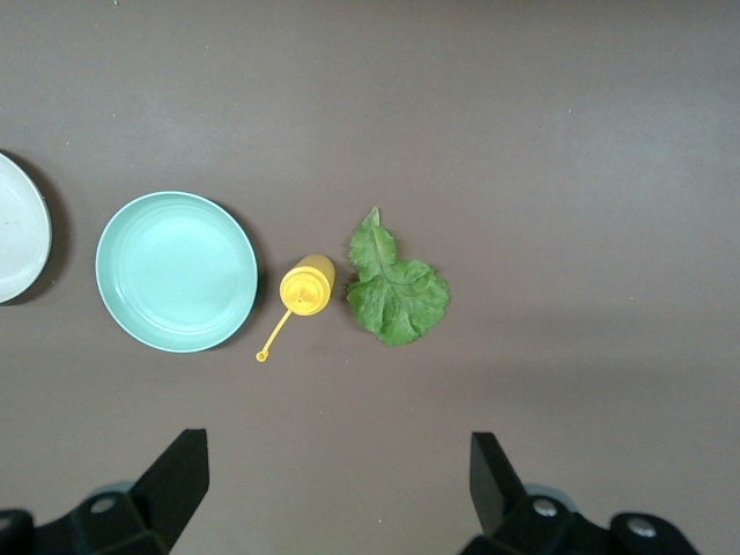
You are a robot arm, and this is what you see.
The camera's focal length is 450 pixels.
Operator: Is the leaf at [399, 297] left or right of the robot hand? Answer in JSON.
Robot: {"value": "right"}
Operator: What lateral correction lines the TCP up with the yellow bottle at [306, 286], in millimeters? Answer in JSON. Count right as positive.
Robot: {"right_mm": -47}
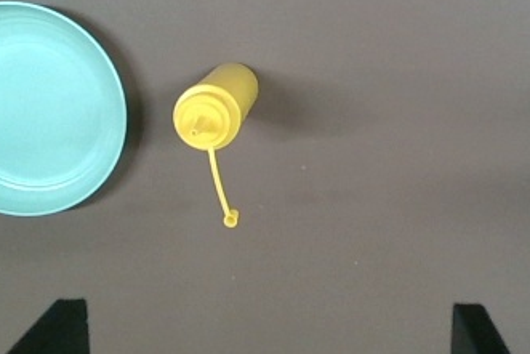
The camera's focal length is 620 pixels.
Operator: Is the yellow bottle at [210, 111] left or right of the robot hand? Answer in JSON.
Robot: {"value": "left"}
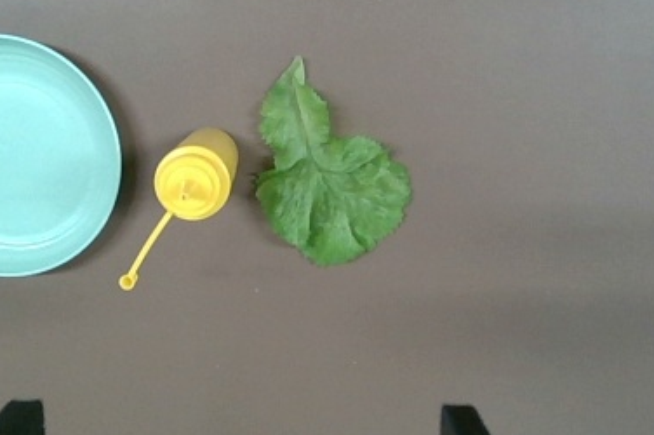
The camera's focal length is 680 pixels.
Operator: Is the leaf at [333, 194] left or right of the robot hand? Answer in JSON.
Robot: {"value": "right"}
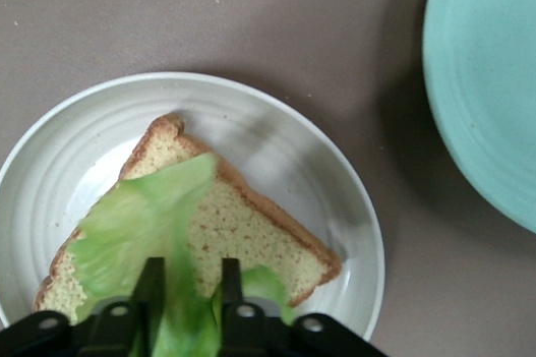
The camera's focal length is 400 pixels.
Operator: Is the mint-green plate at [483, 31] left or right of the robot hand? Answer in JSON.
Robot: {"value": "right"}
